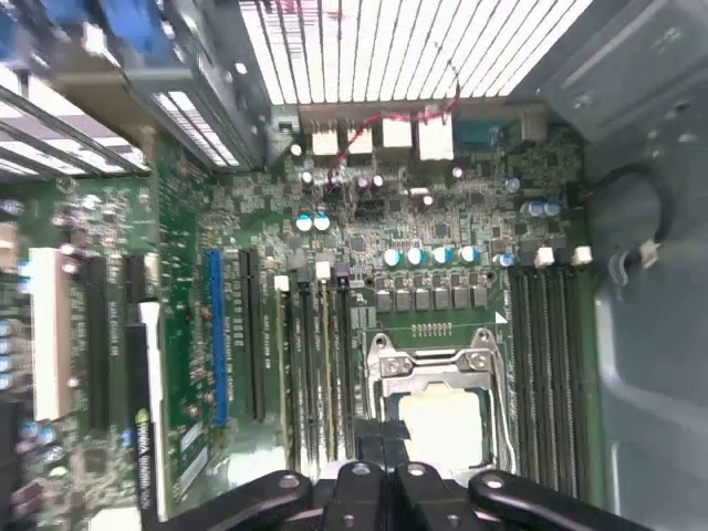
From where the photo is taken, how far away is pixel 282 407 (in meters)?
0.211

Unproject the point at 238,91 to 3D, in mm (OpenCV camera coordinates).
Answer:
(-47, -74, 180)

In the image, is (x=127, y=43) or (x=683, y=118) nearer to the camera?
(x=127, y=43)

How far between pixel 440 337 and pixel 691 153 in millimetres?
137

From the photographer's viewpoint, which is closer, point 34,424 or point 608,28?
point 608,28

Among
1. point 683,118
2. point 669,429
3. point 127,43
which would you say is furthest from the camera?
point 669,429

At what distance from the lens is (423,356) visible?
234 mm

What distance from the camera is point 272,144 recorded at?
9.14 inches

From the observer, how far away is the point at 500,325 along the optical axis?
240mm

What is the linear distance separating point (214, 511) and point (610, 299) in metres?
0.224

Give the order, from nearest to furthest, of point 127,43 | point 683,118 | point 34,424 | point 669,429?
point 127,43
point 683,118
point 669,429
point 34,424

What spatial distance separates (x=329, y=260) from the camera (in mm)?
236

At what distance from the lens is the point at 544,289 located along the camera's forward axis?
9.43 inches

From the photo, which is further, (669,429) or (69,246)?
(69,246)

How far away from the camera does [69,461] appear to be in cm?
22.9

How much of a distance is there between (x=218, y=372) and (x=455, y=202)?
15.5 cm

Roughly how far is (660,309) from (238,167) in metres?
0.216

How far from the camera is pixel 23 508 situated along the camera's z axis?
21.8 cm

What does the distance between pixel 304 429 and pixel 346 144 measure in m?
0.152

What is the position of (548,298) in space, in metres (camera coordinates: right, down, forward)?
(0.107, 0.014, 0.239)

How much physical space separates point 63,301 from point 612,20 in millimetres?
267

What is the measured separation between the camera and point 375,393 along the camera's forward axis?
0.234 m

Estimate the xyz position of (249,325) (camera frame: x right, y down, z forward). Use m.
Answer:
(-0.054, 0.029, 0.233)
